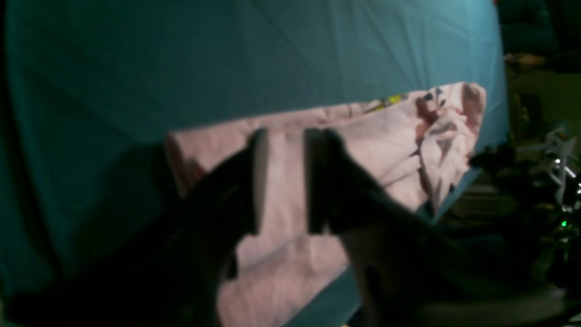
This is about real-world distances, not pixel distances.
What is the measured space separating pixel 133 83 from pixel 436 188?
18.90 inches

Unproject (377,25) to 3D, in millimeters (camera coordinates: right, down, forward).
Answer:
(126, -199, 358)

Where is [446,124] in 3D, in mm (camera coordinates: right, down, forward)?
(293, -74, 464)

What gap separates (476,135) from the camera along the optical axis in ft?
1.970

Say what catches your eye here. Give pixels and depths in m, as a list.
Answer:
- shirt (371, 137): 0.318 m

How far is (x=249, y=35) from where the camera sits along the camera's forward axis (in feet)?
0.709

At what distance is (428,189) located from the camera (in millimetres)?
436

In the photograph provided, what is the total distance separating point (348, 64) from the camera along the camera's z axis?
0.308 meters

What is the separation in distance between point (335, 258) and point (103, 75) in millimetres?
251

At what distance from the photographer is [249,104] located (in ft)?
0.699

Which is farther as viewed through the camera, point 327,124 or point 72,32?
point 327,124

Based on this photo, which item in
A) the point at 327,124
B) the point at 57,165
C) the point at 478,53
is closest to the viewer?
the point at 57,165

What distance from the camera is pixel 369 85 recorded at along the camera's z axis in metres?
0.336

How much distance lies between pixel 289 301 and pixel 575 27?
1.546 meters

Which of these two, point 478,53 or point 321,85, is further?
point 478,53

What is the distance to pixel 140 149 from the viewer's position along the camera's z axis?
0.159 meters

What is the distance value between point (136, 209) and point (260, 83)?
0.452 feet

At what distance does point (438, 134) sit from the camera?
458 mm
